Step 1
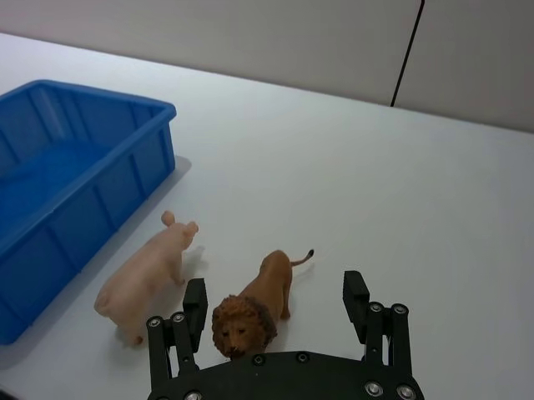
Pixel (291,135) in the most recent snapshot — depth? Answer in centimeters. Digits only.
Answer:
42.5
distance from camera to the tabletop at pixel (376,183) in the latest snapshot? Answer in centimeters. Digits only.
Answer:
35.9
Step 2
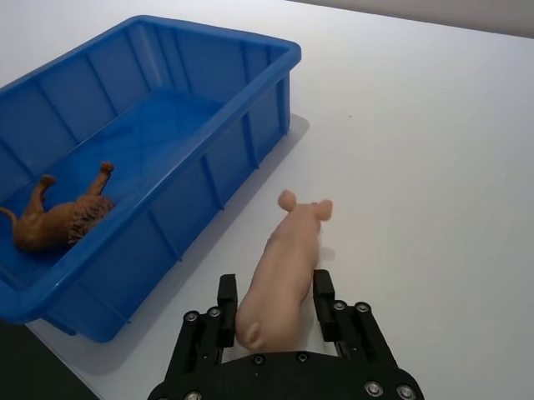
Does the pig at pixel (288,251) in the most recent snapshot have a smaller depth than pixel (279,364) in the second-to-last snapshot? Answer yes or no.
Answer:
No.
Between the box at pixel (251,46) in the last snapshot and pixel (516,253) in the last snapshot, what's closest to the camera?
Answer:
pixel (516,253) in the last snapshot
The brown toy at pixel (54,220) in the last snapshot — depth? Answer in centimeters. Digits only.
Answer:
20.4
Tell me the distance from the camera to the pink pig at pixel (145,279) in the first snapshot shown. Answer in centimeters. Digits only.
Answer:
20.6
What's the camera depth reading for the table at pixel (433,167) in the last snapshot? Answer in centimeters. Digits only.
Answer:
25.2
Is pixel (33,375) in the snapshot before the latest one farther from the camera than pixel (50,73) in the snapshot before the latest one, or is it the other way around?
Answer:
pixel (50,73) in the snapshot before the latest one
